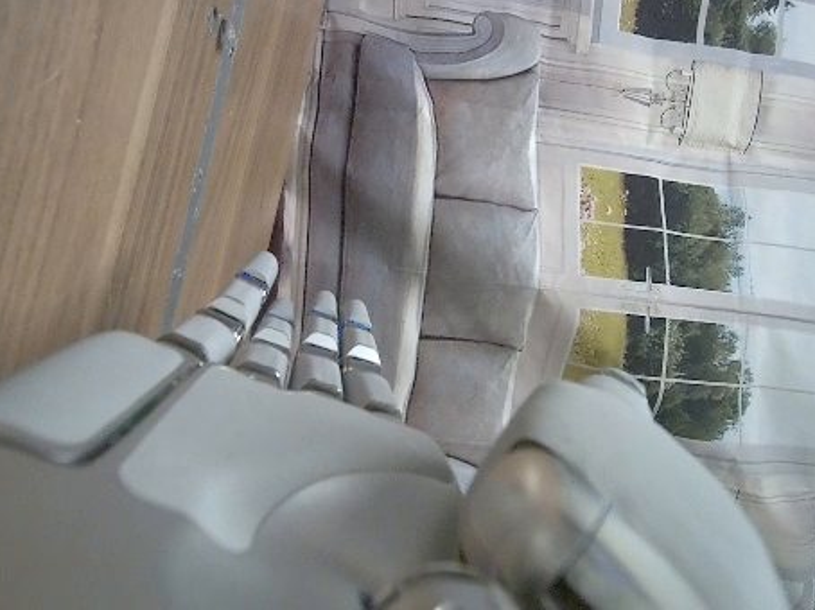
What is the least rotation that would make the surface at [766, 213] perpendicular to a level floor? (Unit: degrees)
5°

